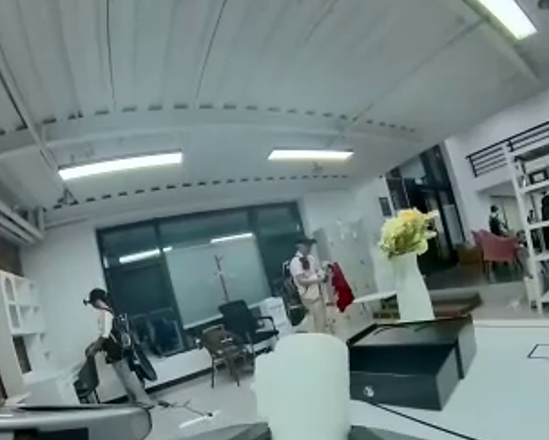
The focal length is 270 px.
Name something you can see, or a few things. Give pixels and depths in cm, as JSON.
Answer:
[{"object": "box", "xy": [408, 359], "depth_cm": 42.1}]

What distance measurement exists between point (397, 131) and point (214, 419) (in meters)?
4.466

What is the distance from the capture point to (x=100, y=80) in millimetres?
2054

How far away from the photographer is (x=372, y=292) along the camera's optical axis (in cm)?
459.5

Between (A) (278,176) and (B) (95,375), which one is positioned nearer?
(B) (95,375)

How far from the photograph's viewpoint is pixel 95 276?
371.9 centimetres

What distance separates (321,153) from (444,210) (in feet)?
13.082

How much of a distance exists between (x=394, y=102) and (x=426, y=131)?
48.20 inches

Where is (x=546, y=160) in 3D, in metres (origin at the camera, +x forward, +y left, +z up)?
(2.341, -3.042, 0.925)

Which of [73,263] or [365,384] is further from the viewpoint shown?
[73,263]

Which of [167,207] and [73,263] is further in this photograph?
[167,207]

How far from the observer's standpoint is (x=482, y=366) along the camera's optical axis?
1.155 feet

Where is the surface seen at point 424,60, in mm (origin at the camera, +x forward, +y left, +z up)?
(2568, -1479, 1765)

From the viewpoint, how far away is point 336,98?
123.06 inches

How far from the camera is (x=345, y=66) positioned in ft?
8.555

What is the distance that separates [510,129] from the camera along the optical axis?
5.345m

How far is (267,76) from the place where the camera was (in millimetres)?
2604

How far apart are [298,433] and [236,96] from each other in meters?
3.033
